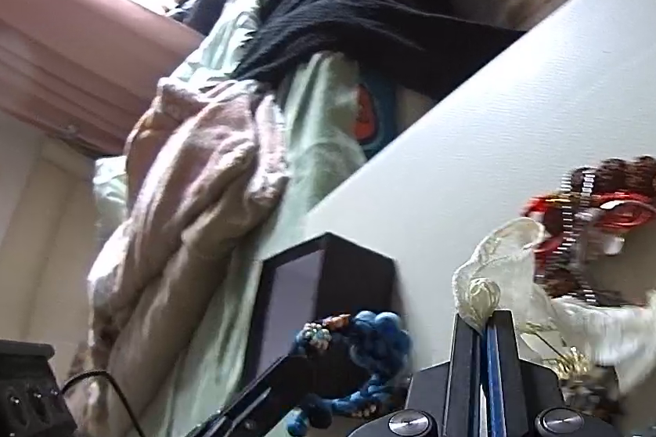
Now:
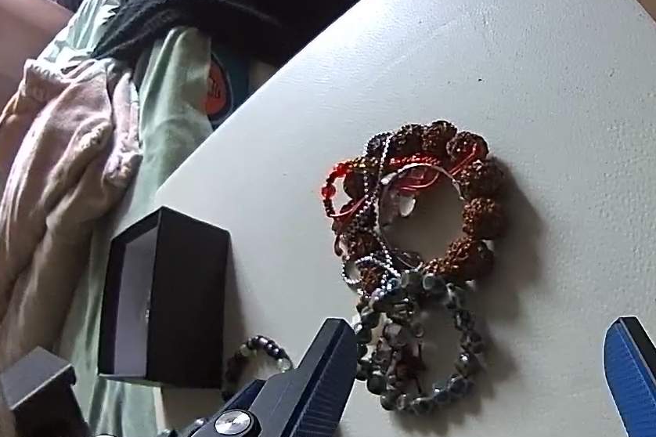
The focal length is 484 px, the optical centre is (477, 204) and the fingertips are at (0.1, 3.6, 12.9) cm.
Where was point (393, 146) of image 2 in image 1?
[597, 181]
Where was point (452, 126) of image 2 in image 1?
out of view
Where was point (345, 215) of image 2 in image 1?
[543, 252]
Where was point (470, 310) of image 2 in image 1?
out of view
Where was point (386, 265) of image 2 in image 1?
[589, 305]
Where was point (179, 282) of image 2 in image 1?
[343, 308]
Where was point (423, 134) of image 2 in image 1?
[629, 170]
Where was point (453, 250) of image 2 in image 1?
out of view
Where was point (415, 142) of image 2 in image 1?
[620, 177]
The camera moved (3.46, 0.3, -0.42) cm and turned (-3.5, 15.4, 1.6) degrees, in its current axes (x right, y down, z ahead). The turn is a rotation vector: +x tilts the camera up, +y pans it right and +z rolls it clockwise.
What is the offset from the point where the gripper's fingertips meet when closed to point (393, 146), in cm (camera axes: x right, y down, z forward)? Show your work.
Match in image 1: (597, 181)
Lens distortion: small
Without the rotation = (597, 181) rotated by (3.5, -15.4, -1.6) degrees = (464, 151)
Shift in x = 464 - 393 = 71 px
Pixels from centre = 464 - 477 = -13 px
Depth = (focal length * move right - pixels from centre * move ahead) / shift = (484 * 3.46 - (-13) * (-0.42)) / 71 = (1674.64 - 5.46) / 71 = 1669.18 / 71 = 23.5 cm
Right of the camera = (x - centre x) * depth / focal length = (393 - 477) * 23.5 / 484 = -4.1 cm
Down from the camera = (y - centre y) * depth / focal length = (146 - 204) * 23.5 / 484 = -2.8 cm
From the fingertips = (right, down, depth) - fingertips = (-4.1, -2.8, 23.5) - (0.1, 3.6, 12.9) = (-4.2, -6.4, 10.6) cm
Would closing now pinch that exact spot? no
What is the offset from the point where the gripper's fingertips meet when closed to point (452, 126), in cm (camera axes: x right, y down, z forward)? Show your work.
Match in image 1: out of view, so can't triangulate
Estimated depth ≈ 22.4 cm
Right of the camera = (x - centre x) * depth / focal length = (452 - 477) * 22.4 / 484 = -1.2 cm
Down from the camera = (y - centre y) * depth / focal length = (126 - 204) * 22.4 / 484 = -3.6 cm
From the fingertips = (right, down, depth) - fingertips = (-1.2, -3.6, 22.4) - (0.1, 3.6, 12.9) = (-1.3, -7.2, 9.5) cm
Would closing now pinch that exact spot? no
